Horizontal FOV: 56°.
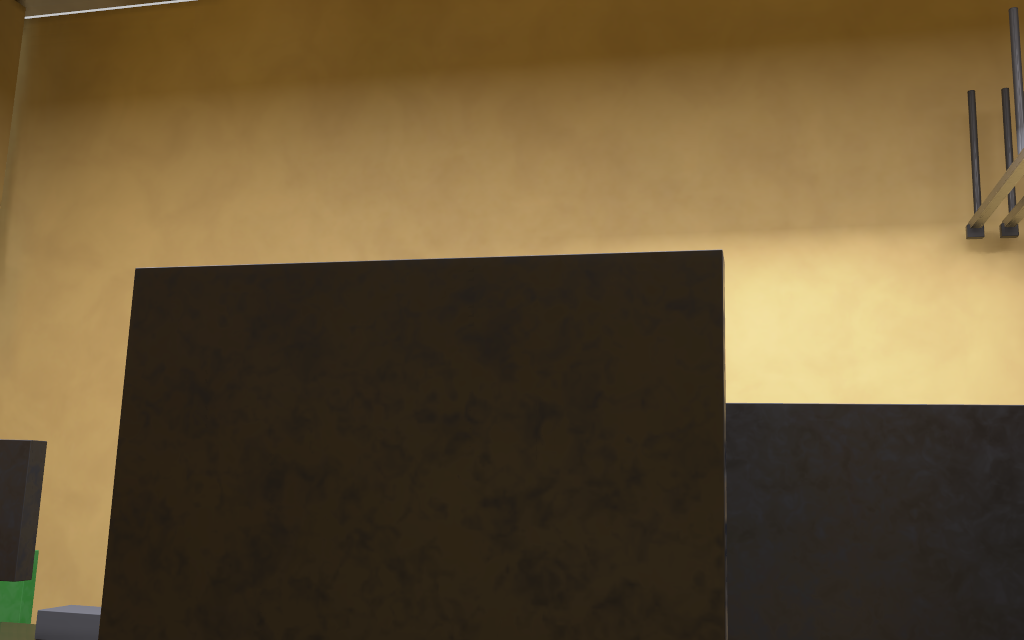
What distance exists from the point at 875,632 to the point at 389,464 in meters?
0.96

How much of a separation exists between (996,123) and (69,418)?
5.02m

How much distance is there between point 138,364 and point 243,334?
189 millimetres

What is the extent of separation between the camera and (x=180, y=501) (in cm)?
148.8

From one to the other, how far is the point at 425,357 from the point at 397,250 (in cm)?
372.4

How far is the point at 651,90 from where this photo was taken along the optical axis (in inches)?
193.19

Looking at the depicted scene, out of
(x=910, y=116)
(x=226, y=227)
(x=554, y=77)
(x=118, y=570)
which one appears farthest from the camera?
(x=226, y=227)

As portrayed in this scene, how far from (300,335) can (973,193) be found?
3.69m

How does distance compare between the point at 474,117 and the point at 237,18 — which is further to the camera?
the point at 237,18

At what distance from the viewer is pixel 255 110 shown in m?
5.47

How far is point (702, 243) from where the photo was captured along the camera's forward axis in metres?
4.70

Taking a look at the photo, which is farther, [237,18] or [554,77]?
[237,18]

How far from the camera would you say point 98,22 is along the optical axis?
5857mm

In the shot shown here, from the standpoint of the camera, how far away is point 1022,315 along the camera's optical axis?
4.29 m

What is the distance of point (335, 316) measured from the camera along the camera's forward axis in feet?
4.85

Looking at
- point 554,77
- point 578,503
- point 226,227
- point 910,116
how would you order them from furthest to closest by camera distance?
point 226,227 → point 554,77 → point 910,116 → point 578,503

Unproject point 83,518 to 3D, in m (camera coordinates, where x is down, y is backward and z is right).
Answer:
(1.083, -5.283, -2.338)

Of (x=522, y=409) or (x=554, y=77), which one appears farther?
(x=554, y=77)

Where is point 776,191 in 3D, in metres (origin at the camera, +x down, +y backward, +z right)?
(-0.618, -4.660, 1.273)

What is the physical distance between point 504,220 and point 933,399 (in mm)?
2207

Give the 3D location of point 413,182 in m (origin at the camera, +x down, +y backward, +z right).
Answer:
(-0.731, -5.147, -0.523)

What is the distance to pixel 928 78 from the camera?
4576mm

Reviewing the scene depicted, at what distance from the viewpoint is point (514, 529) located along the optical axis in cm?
135.2
